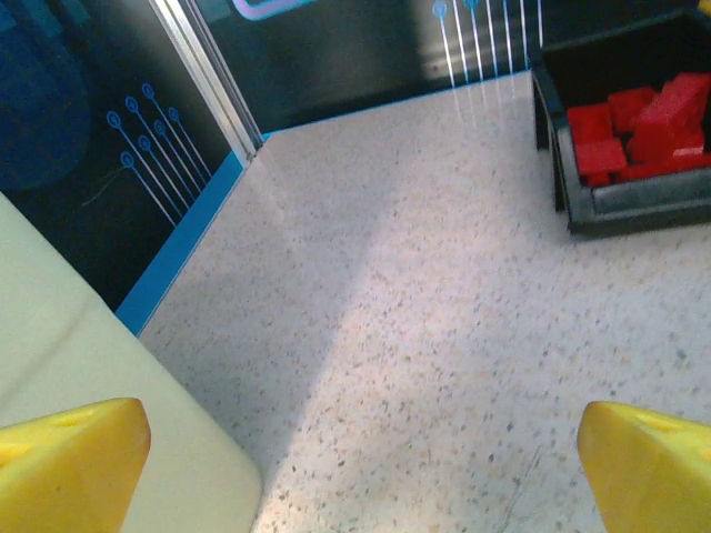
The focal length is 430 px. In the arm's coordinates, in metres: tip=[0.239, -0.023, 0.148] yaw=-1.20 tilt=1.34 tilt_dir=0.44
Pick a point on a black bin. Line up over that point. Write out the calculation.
Black bin: at (634, 211)
Where the gripper would land: below the image
Offset right in the image ≈ 0.140 m
Offset up in the image ≈ 0.170 m
Image right, in the arm's axes = (cos(yaw), sin(yaw)) = (cos(-1.20), sin(-1.20)) = (0.362, -0.932)
Image up, in the arm's axes = (-sin(yaw), cos(yaw)) = (0.932, 0.362)
Move = offset right · image right + offset up · image up = 0.140 · (0.362, -0.932) + 0.170 · (0.932, 0.362) = (0.209, -0.069) m
Target = tip + move = (0.239, -0.023) + (0.209, -0.069) = (0.448, -0.092) m
Length of the move = √(0.209² + (-0.069)²) = 0.220 m
Lined up to begin with (within 0.02 m)? 0.220 ≥ 0.02, so no
